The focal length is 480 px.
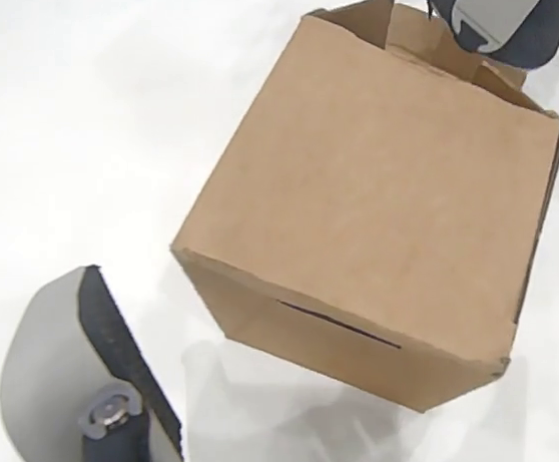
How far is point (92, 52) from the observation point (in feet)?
0.812

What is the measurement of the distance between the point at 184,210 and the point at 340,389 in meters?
0.096

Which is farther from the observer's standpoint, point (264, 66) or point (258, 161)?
point (264, 66)

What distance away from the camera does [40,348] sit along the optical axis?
0.293 feet

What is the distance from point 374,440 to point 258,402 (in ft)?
0.145

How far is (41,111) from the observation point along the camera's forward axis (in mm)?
233

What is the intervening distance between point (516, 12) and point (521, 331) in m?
0.118

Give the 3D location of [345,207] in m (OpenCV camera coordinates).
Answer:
(0.015, -0.005, 0.111)

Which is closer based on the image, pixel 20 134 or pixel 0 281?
pixel 0 281

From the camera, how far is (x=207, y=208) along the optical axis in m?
0.113

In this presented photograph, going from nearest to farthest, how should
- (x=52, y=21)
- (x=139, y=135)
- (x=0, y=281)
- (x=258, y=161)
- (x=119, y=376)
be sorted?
(x=119, y=376) → (x=258, y=161) → (x=0, y=281) → (x=139, y=135) → (x=52, y=21)

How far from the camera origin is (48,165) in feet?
0.724

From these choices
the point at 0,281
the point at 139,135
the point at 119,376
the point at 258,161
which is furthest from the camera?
the point at 139,135

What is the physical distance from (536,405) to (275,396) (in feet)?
0.335

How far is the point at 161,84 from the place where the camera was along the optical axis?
0.239 metres

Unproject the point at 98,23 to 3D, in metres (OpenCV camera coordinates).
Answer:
(-0.084, -0.098, 0.256)

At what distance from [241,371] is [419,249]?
9.9 cm

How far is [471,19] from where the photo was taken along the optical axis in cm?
14.9

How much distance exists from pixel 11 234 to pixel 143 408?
15.1 cm

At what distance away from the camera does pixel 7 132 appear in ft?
0.748

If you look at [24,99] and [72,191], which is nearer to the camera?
[72,191]

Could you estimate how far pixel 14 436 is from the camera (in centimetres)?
8.2

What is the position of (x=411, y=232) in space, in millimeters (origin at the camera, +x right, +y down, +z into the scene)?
(30, 0, 107)
